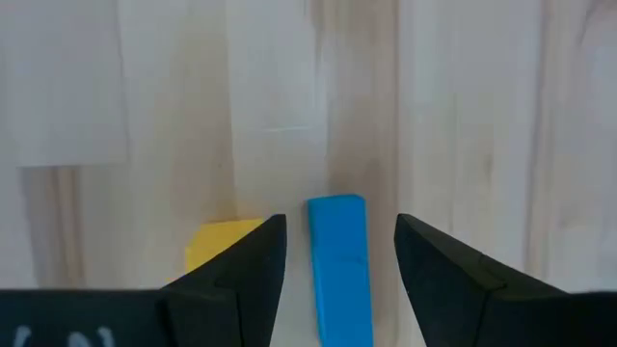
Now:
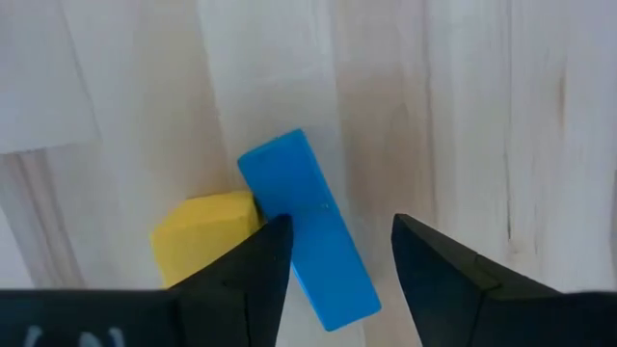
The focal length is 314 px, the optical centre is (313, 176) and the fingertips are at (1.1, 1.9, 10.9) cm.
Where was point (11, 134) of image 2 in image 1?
[51, 149]
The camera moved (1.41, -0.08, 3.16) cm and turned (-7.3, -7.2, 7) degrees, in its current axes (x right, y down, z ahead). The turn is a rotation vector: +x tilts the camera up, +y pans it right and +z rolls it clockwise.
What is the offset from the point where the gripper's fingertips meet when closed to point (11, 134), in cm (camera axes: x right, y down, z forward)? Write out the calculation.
Match in image 1: (51, 149)
Lens distortion: small
Without the rotation = (51, 149) rotated by (7.3, 7.2, -7) degrees = (106, 140)
Parallax in x = 106 - 11 = 95 px
Pixels from centre = 106 - 313 = -207 px
Depth = (focal length · move right - pixels from centre · move ahead) / parallax = (314 · 1.41 - (-207) · 3.16) / 95 = (442.74 - (-654.12)) / 95 = 1096.86 / 95 = 11.5 cm
Right of the camera = (x - centre x) · depth / focal length = (11 - 313) · 11.5 / 314 = -11.1 cm
Down from the camera = (y - centre y) · depth / focal length = (134 - 176) · 11.5 / 314 = -1.5 cm
Offset = (right, down, depth) - fingertips = (-11.1, -1.5, 11.5) - (1.1, 1.9, 10.9) = (-12.2, -3.4, 0.6) cm
Would the fingertips close on that exact spot? no
